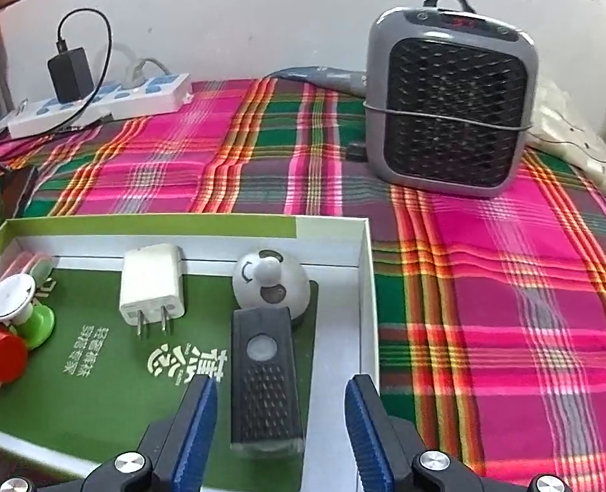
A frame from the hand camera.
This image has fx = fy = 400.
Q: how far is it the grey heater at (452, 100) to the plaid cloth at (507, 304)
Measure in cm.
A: My estimate is 13.1 cm.
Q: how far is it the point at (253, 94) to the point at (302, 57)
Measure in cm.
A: My estimate is 9.7 cm.
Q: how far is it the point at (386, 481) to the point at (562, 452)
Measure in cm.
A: My estimate is 13.2 cm.
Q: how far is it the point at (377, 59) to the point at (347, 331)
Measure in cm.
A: My estimate is 17.2 cm.
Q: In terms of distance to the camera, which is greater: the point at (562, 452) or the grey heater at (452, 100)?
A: My answer is the grey heater at (452, 100).
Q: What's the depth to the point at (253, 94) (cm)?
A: Around 44.9 cm.
